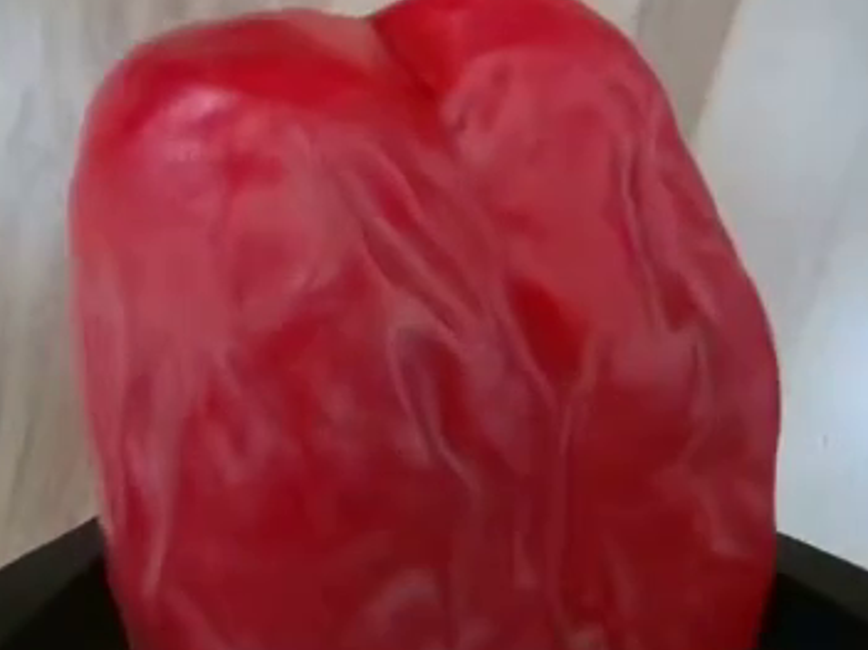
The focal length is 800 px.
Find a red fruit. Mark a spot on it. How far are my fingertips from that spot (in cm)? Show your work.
Where the fingertips would meet: at (403, 534), depth ≈ 11.0 cm
Red fruit: at (421, 386), depth ≈ 6.7 cm
Ahead = object depth - fingertip depth = 6.7 - 11.0 = -4.3 cm
Right of the fingertips ≈ -0.2 cm
Down from the fingertips ≈ -2.0 cm
Straight-line distance = √(ahead² + right² + down²) = √((-4.3)² + (-0.2)² + (-2.0)²) = 4.7 cm
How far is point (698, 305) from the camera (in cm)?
7.2
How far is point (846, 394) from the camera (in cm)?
13.2
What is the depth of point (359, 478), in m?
0.068
